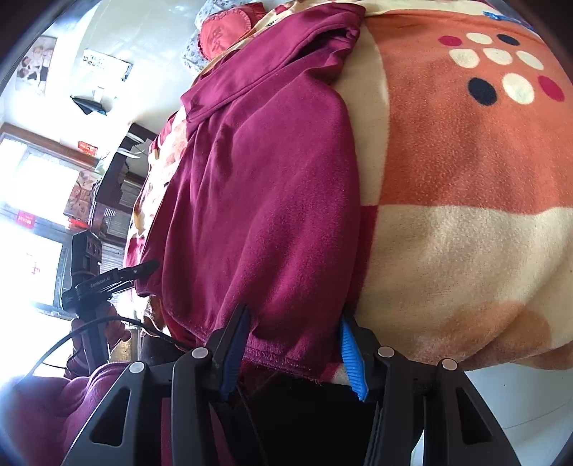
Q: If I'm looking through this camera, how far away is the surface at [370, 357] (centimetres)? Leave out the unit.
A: 7.6
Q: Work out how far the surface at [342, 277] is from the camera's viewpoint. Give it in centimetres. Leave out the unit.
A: 11.7
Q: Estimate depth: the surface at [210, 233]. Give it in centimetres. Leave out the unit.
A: 21.8
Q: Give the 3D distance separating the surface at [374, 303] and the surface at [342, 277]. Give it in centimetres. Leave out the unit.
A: 2.4
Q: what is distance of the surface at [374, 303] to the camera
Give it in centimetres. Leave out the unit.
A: 11.6
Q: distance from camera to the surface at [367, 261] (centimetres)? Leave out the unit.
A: 12.3
